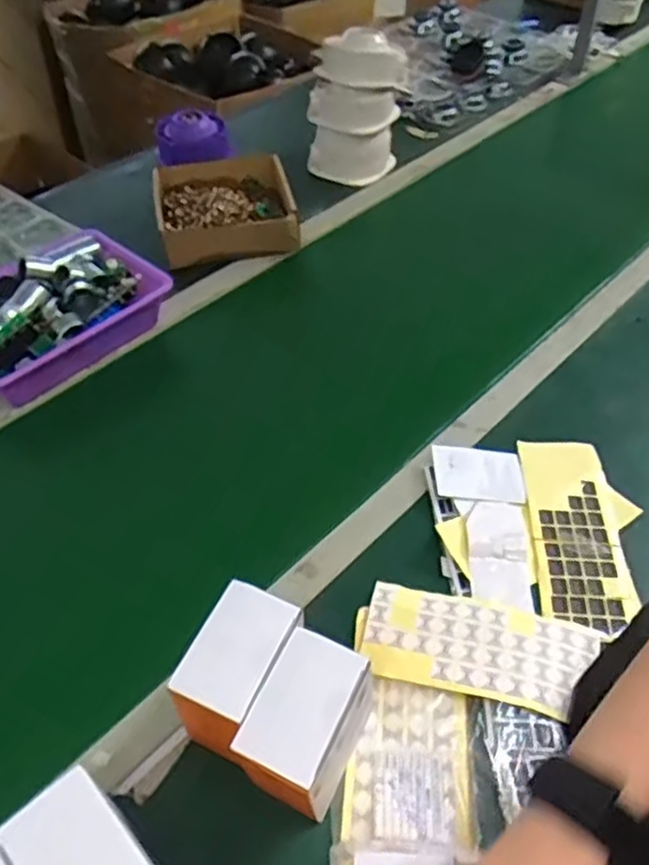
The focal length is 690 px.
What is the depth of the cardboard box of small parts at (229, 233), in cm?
111.4
